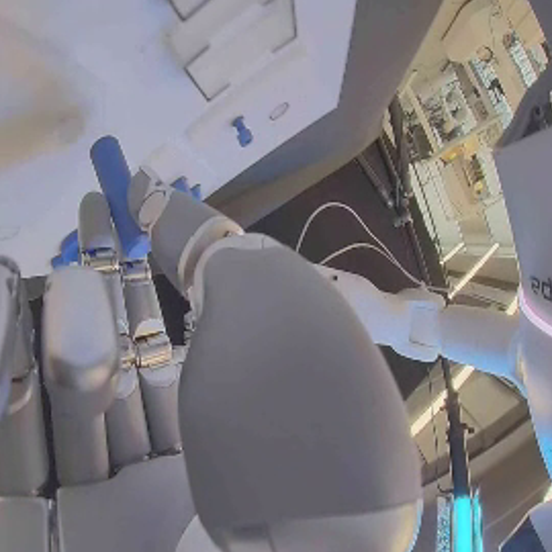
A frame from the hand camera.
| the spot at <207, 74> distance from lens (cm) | 13.6 |
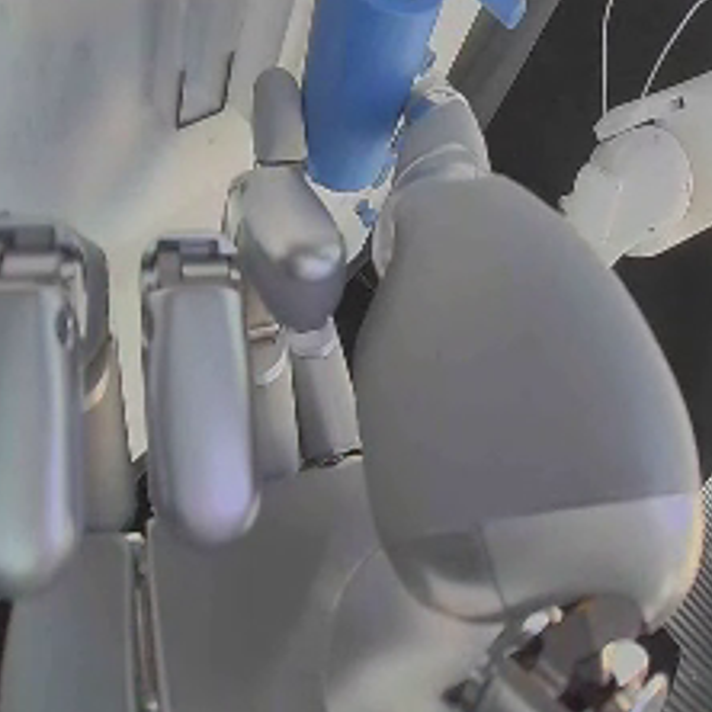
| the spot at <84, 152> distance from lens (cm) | 10.2 |
